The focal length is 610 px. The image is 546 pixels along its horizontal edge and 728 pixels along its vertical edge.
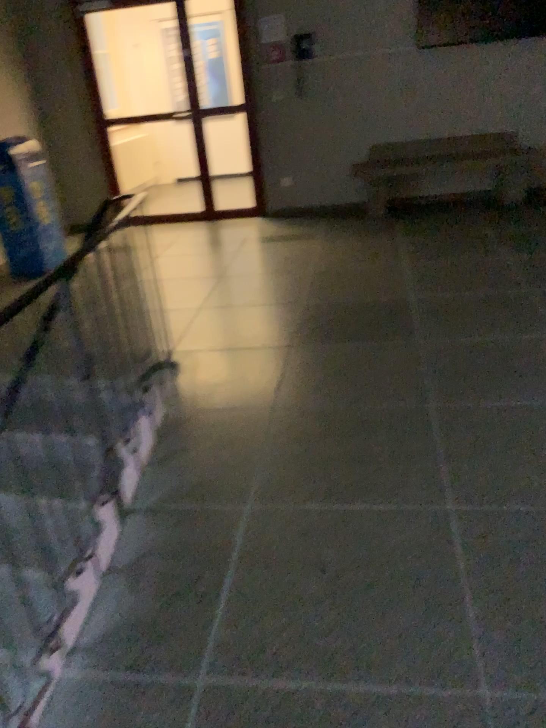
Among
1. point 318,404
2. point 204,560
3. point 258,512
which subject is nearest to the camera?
point 204,560

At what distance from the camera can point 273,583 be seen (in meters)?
1.81

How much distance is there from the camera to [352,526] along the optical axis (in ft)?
6.55

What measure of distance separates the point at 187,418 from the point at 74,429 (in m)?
0.74

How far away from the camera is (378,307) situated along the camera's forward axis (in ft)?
12.3

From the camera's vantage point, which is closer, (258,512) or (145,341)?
(258,512)

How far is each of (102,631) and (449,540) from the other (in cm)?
106

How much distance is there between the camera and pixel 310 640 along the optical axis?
1.62 meters

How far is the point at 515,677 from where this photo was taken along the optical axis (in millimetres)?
1455

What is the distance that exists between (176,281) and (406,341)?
2086 millimetres

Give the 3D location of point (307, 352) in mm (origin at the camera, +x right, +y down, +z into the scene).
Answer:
(189, -18, 3250)

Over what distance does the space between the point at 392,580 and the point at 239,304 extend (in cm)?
256

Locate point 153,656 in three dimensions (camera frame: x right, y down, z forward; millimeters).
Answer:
(-314, 799, 1620)

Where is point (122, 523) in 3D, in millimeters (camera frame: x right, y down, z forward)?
(-526, 589, 2148)

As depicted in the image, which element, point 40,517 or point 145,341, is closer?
point 40,517

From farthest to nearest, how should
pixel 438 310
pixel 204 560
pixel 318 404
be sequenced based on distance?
1. pixel 438 310
2. pixel 318 404
3. pixel 204 560

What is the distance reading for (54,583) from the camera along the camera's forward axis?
281cm

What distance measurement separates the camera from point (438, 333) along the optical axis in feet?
10.8

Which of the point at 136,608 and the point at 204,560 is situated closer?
the point at 136,608

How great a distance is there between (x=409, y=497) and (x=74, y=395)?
1.97 m

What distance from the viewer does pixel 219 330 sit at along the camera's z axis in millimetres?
3691

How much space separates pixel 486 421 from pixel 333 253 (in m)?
2.72

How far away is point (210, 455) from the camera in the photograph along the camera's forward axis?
2.47m
